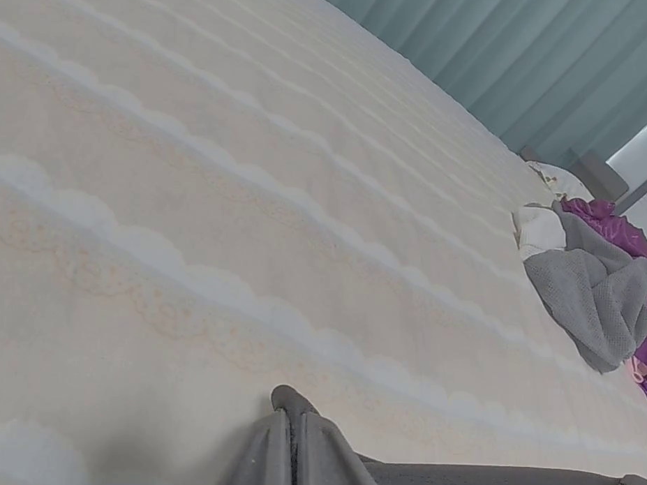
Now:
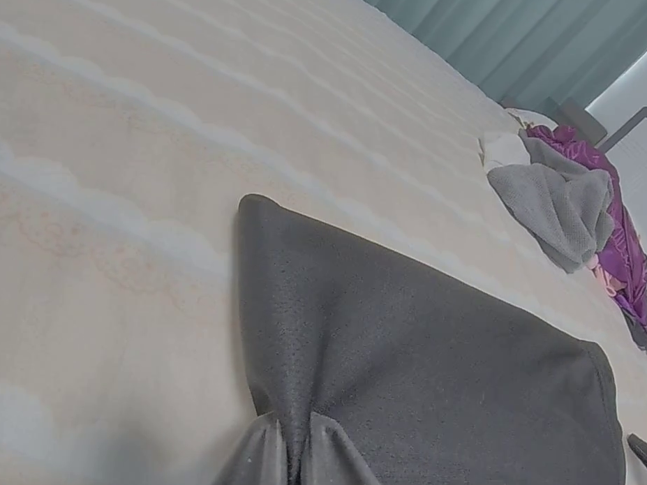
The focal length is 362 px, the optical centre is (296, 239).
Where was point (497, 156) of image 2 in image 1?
[534, 239]
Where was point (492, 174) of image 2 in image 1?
[529, 262]
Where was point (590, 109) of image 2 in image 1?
[611, 162]
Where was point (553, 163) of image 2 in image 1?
[592, 247]
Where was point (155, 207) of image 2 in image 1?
[102, 445]
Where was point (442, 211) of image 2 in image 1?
[485, 337]
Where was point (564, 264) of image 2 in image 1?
[601, 368]
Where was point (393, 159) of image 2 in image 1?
[430, 272]
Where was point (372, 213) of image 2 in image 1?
[408, 373]
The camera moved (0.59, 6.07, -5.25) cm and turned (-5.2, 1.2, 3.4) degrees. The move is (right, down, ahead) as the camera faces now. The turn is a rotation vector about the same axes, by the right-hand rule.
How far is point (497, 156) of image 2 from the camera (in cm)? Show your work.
Same point in image 1: (534, 239)
Lens distortion: too large to triangulate
Depth by eye ≈ 45.2 cm
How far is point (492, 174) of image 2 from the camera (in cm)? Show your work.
Same point in image 1: (529, 262)
Lens distortion: too large to triangulate
Depth by eye ≈ 41.9 cm
